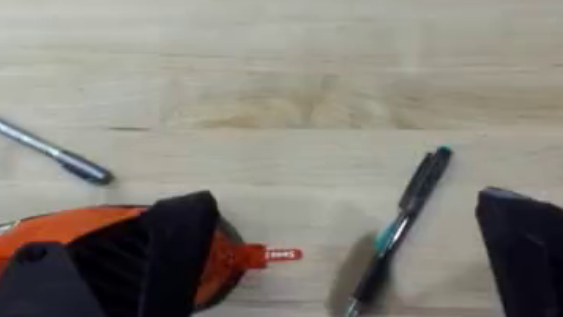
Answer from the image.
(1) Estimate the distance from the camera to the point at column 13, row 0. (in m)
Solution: About 0.541 meters
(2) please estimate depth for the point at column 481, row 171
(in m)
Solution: About 0.407 meters
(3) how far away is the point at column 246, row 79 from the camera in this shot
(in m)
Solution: About 0.470 meters
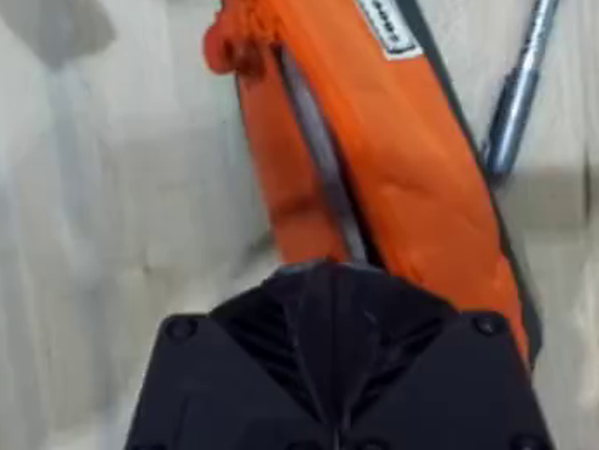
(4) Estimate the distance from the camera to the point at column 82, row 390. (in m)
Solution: About 0.341 meters
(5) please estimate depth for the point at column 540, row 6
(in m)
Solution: About 0.255 meters
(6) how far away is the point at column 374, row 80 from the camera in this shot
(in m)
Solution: About 0.215 meters
